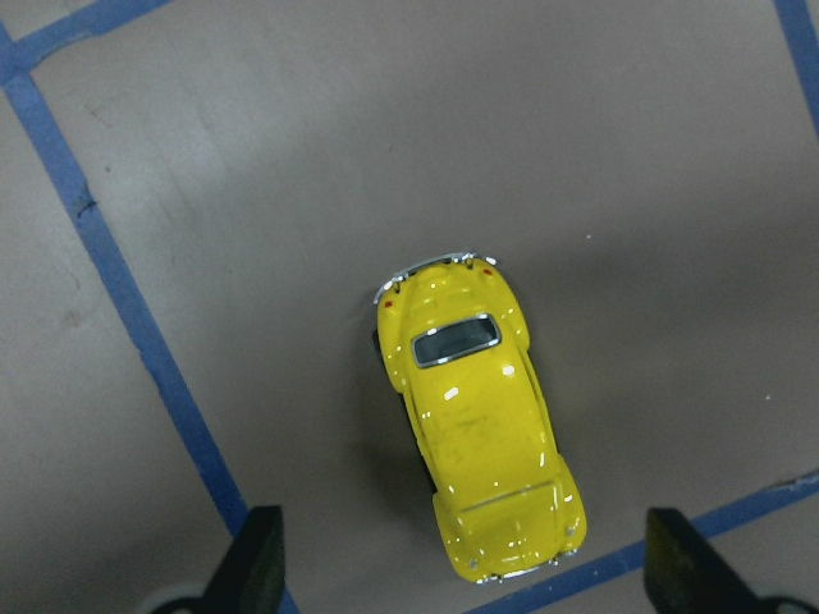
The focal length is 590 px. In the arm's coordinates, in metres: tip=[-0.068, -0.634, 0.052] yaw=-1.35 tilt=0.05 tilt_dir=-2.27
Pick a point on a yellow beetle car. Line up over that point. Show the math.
Yellow beetle car: pixel (451, 338)
Where the gripper would land: (452, 490)
Error right in the picture ≈ 0.000 m
Error up in the picture ≈ 0.046 m
Picture right, in the arm's axes = (cos(yaw), sin(yaw)) = (cos(-1.35), sin(-1.35)) = (0.219, -0.976)
Picture up, in the arm's axes = (-sin(yaw), cos(yaw)) = (0.976, 0.219)
Move = error right × picture right + error up × picture up = 0.000 × (0.219, -0.976) + 0.046 × (0.976, 0.219) = (0.045, 0.010) m
New position = tip + move = (-0.068, -0.634) + (0.045, 0.010) = (-0.023, -0.624) m
Length of the move = √(0.045² + 0.010²) = 0.046 m
Lined up already (within 0.02 m)? 0.046 ≥ 0.02, so no
